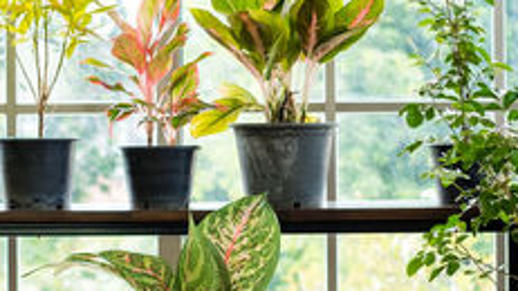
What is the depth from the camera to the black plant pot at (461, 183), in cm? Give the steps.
Edge pixels: (449, 143), (449, 206)
Real size across the view ~ 18.5 cm
Apparent size = 206 - 143 = 63 px
Focal length ~ 1270 px
Depth = focal length * real size / apparent size = 1270 * 18.5 / 63 = 372.9 cm
